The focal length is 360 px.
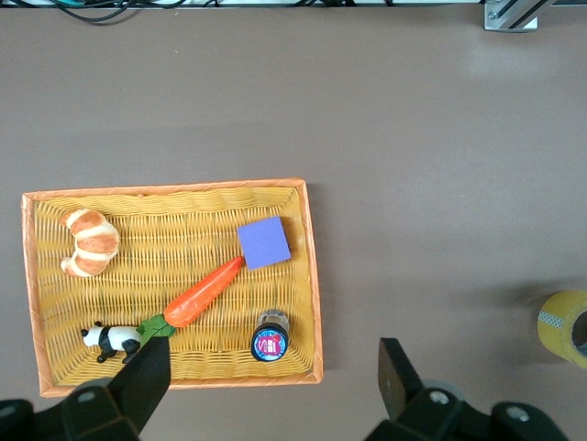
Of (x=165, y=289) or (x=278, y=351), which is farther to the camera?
(x=165, y=289)

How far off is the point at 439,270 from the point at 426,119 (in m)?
0.23

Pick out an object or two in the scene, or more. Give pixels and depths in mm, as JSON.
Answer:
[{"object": "panda toy", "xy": [110, 339], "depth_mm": 512}]

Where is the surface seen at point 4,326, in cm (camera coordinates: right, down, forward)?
(-44.8, 15.6, 54.1)

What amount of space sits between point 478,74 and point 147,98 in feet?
1.68

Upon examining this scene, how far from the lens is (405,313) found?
0.55 meters

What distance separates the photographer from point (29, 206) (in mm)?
486

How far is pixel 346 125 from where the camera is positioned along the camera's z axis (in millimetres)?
545

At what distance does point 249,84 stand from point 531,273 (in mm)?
526

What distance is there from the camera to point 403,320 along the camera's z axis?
1.793ft

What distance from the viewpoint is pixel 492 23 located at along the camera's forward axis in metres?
0.54

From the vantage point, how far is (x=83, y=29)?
541 millimetres

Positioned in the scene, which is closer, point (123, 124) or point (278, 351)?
point (278, 351)

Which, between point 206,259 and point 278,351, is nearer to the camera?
point 278,351

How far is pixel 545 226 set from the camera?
21.63 inches

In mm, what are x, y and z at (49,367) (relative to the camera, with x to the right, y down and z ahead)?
(-344, 200, 493)

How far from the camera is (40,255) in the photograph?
498 millimetres

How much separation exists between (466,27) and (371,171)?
0.27m
